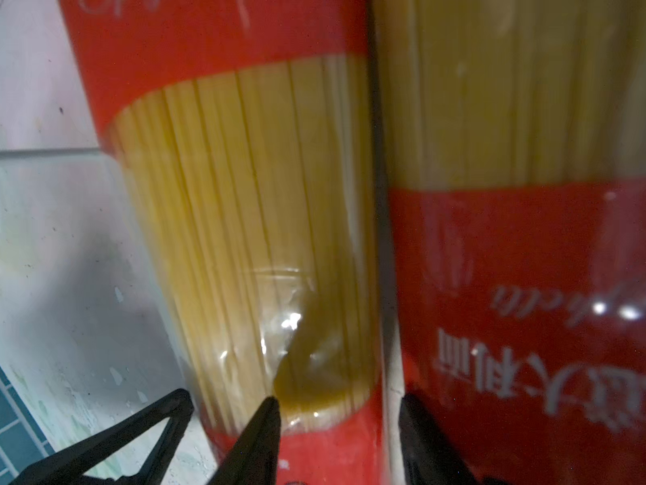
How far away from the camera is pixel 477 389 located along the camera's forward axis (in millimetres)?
64

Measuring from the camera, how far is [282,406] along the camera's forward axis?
89mm

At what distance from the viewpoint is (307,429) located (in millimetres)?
91

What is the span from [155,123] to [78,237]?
0.182 meters

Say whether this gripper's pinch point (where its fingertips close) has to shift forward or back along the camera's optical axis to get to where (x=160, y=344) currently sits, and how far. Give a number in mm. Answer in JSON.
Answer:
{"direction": "forward", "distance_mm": 91}

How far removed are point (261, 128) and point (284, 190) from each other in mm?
15

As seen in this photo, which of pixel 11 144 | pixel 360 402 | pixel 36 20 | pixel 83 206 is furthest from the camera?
pixel 11 144

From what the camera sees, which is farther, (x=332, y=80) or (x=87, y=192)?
(x=87, y=192)

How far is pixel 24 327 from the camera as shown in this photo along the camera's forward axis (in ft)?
1.123

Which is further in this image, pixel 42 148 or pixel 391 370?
pixel 42 148

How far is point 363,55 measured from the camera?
0.230 feet

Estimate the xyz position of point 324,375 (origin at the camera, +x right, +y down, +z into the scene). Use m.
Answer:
(0.001, 0.040, 0.087)

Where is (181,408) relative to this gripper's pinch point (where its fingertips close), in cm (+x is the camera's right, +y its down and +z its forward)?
(-8.4, 3.5, 6.1)

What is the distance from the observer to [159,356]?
191 mm

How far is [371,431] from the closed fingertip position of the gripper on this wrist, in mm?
19

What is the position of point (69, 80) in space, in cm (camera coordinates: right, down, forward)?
(-13.1, -7.8, 14.7)

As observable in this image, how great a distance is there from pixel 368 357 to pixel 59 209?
0.237m

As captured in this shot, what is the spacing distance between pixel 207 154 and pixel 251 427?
2.81 inches

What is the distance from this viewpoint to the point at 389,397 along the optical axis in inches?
4.31

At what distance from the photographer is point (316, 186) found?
0.236 ft

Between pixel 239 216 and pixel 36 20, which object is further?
pixel 36 20

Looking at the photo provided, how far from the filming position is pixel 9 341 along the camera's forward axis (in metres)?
0.405

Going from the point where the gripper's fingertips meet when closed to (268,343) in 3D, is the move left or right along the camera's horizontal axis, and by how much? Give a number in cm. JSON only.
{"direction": "left", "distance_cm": 2.0}

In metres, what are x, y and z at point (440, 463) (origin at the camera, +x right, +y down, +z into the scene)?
(0.028, 0.048, 0.062)

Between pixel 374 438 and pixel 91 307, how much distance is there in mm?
241

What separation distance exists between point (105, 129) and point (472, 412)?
12.3cm

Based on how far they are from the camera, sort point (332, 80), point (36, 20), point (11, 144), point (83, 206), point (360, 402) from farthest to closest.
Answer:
point (11, 144) → point (83, 206) → point (36, 20) → point (360, 402) → point (332, 80)
